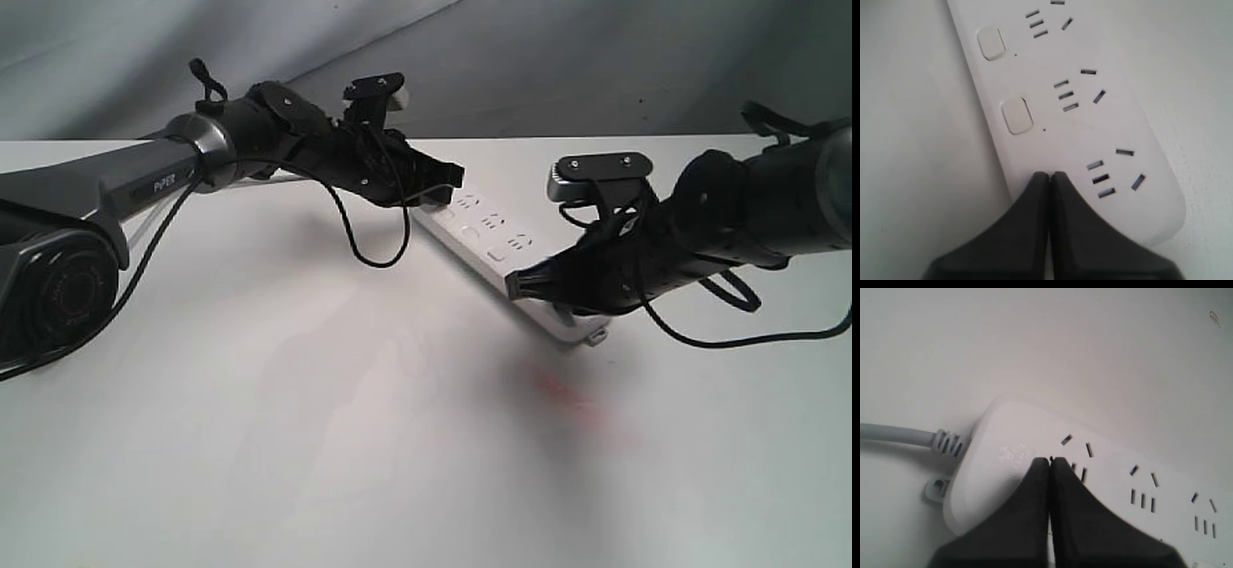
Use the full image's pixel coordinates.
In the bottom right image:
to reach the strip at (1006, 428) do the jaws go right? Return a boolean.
false
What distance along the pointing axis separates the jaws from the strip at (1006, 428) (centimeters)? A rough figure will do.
Around 3 cm to go.
